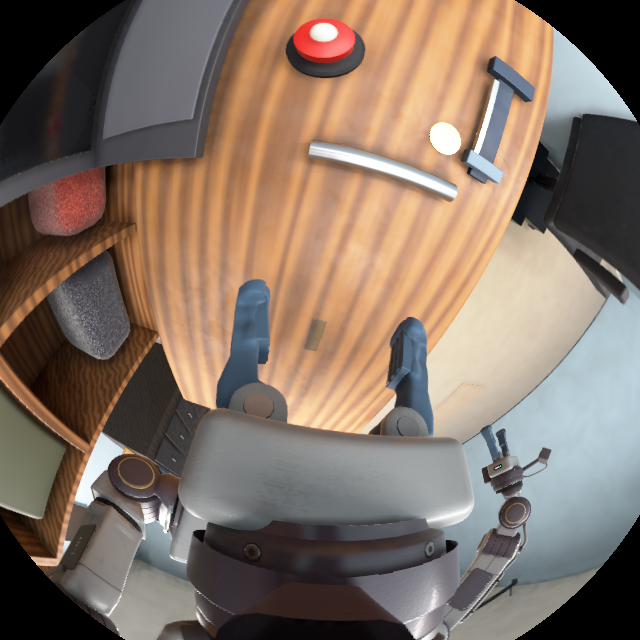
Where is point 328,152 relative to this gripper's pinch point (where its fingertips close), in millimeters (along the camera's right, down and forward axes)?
(1, -178, 75)

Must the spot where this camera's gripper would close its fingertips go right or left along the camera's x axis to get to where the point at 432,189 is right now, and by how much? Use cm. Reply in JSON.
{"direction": "right", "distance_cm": 12.4}

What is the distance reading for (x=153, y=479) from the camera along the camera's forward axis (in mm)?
198

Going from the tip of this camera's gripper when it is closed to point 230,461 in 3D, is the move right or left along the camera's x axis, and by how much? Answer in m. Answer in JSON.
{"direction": "left", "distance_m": 0.026}

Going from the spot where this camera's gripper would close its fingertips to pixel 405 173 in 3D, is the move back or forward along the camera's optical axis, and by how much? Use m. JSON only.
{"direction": "forward", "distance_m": 0.081}

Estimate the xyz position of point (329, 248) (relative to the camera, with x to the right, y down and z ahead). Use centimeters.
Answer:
(1.3, -9.7, 29.7)

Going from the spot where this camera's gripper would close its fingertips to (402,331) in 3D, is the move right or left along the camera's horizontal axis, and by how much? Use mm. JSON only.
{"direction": "right", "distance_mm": 36}

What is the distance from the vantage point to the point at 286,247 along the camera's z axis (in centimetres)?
30.0

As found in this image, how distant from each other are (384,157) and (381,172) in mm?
19

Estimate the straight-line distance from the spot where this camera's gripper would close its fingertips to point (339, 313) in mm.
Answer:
244

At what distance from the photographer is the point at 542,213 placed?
664 mm

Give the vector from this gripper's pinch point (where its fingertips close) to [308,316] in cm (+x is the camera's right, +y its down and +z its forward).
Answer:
(-2.7, -0.2, 25.0)

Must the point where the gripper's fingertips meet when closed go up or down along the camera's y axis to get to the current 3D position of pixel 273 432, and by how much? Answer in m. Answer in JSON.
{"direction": "down", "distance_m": 0.027}

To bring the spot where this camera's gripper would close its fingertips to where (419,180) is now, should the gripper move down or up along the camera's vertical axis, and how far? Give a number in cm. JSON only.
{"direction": "up", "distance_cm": 15.6}

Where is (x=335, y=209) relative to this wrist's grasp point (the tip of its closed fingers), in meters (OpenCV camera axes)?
(0.012, -0.137, 0.140)

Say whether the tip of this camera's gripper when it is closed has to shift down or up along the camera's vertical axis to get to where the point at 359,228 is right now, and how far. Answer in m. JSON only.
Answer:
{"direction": "up", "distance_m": 0.117}

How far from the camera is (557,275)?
0.975 metres

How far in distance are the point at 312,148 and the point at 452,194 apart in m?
0.172

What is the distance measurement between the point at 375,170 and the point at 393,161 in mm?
24

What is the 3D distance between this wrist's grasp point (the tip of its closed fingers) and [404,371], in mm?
49
